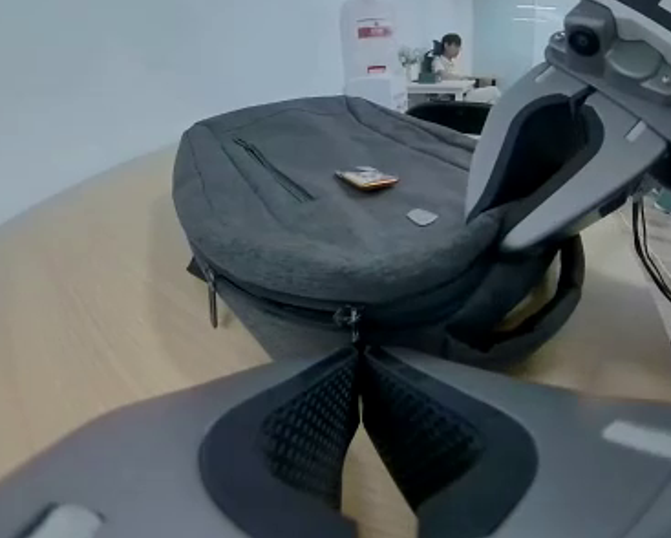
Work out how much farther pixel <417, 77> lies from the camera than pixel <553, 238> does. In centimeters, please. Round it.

178 cm

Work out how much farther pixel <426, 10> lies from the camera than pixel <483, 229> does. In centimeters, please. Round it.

174 cm

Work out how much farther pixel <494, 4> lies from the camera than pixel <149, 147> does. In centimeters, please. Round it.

182 cm

